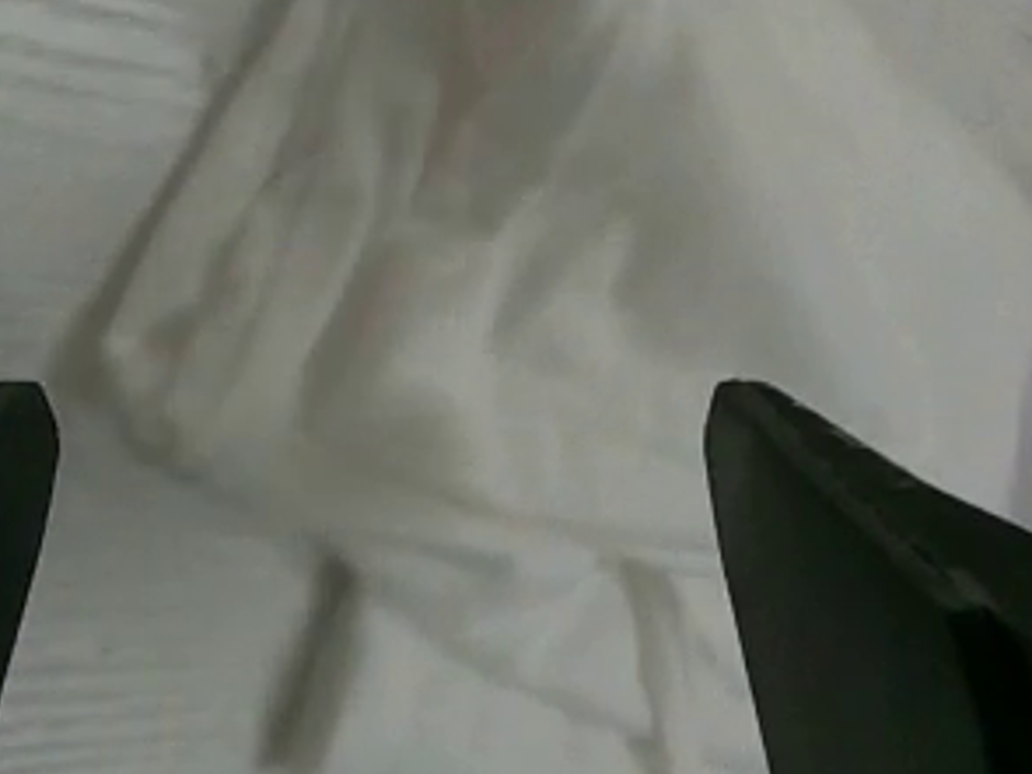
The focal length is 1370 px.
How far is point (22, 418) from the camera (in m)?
0.142
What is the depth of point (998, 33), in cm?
28.3
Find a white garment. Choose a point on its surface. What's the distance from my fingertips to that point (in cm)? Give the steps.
Where the fingertips would meet: pixel (367, 413), depth ≈ 14.9 cm
White garment: pixel (557, 162), depth ≈ 16.6 cm
Ahead = object depth - fingertip depth = 16.6 - 14.9 = 1.7 cm
Right of the fingertips ≈ 2.3 cm
Down from the fingertips ≈ -2.8 cm
Straight-line distance = sqrt(ahead^2 + right^2 + down^2) = sqrt(1.7^2 + 2.3^2 + (-2.8)^2) = 4.0 cm
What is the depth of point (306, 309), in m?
0.174
